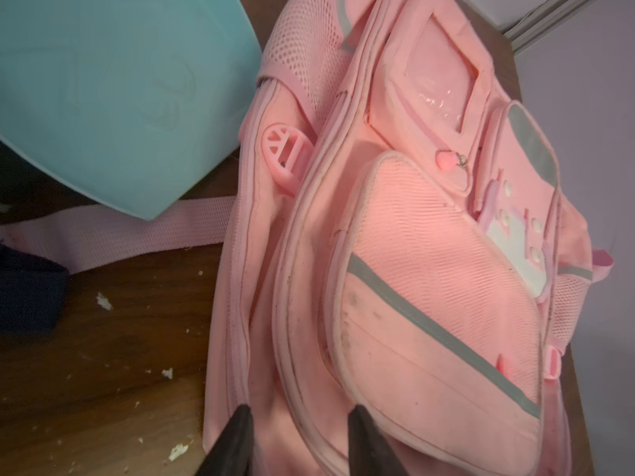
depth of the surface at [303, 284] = 0.123 m.
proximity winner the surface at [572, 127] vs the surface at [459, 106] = The surface at [459, 106].
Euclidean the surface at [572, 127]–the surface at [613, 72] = 0.079 m.
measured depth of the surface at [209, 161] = 0.156 m.
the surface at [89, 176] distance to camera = 0.120 m.
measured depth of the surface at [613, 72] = 0.449 m.
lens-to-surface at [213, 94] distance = 0.162 m.
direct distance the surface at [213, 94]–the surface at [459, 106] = 0.202 m.
